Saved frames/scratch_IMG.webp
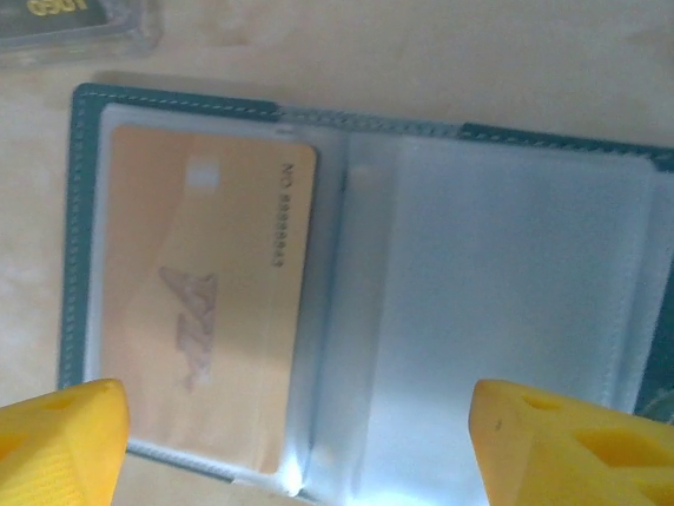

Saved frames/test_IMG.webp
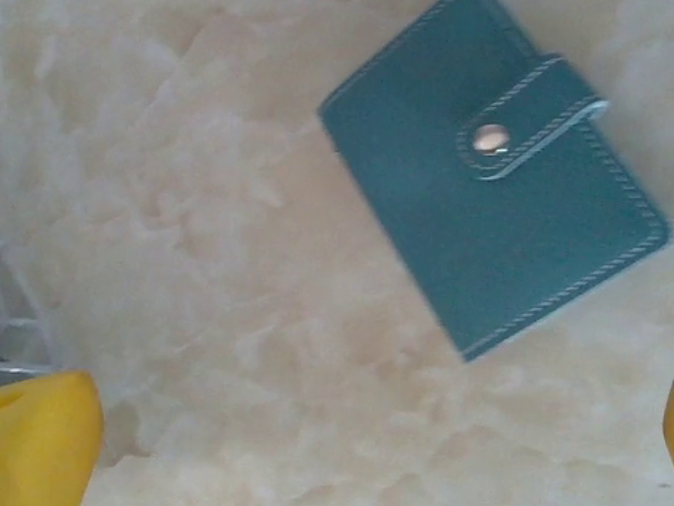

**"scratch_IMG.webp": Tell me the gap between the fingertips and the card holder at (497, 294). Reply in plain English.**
It measures 4.8 centimetres.

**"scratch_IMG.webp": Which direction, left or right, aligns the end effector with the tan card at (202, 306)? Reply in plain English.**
That's left.

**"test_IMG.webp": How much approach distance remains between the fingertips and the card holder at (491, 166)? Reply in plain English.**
Approximately 9.1 centimetres.

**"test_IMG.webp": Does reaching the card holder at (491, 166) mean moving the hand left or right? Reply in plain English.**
right

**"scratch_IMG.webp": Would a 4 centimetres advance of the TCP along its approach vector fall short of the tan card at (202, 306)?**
no

